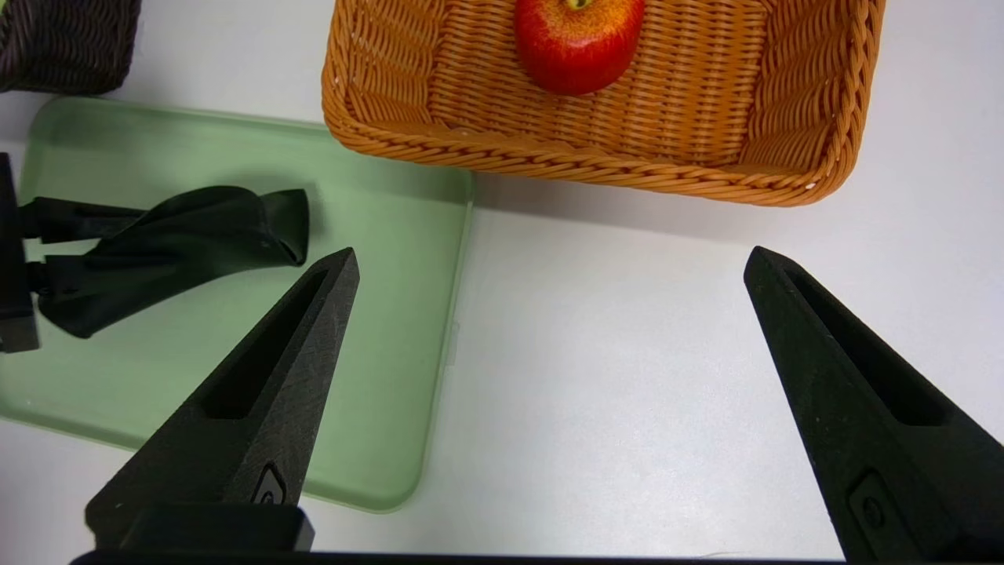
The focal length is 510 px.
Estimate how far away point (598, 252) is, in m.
0.358
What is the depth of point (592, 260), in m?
0.358
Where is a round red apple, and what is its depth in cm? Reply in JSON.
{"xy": [579, 39], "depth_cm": 28.5}
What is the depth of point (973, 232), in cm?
32.7
